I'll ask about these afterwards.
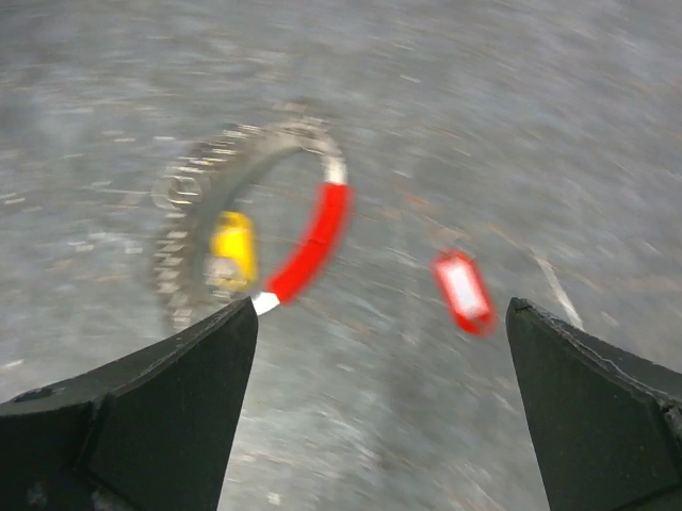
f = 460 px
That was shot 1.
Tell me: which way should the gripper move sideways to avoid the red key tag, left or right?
left
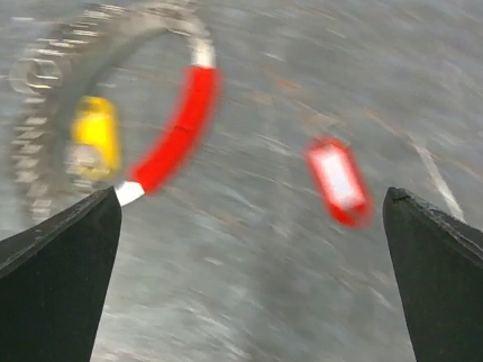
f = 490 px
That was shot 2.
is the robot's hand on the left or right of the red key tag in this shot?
left
